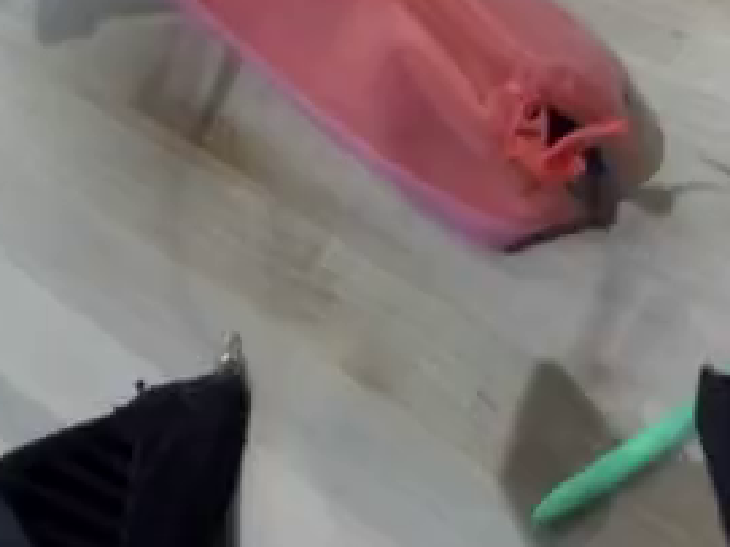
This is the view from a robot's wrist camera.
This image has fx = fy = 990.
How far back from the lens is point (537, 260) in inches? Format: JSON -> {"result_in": 14.2}
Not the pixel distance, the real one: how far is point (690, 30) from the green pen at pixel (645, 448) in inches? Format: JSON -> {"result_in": 5.8}
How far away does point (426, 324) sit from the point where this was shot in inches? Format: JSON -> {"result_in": 14.9}
